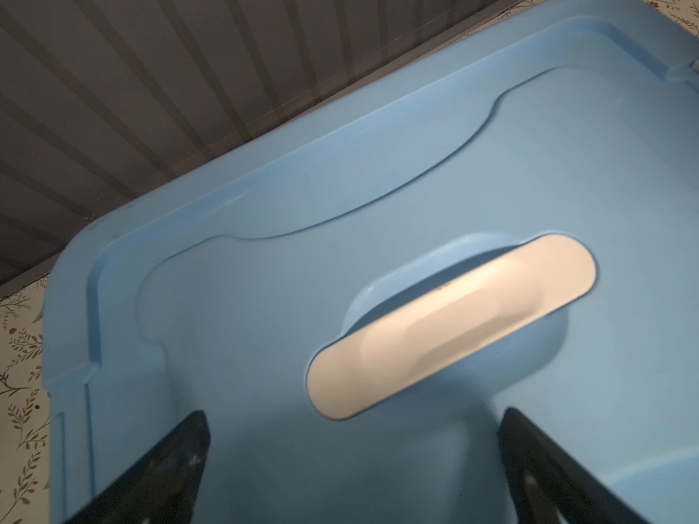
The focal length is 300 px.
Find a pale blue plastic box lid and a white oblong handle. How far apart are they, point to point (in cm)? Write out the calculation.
Pale blue plastic box lid: pixel (557, 126), depth ≈ 13.7 cm
White oblong handle: pixel (515, 289), depth ≈ 11.3 cm
Difference across the image ≈ 7.4 cm
Depth difference = 13.7 - 11.3 = 2.4 cm
Total distance = sqrt(difference across the image^2 + depth difference^2) = sqrt(7.4^2 + 2.4^2) = 7.8 cm
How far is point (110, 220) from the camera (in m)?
0.151
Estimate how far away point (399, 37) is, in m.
0.427
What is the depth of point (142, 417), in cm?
12.0
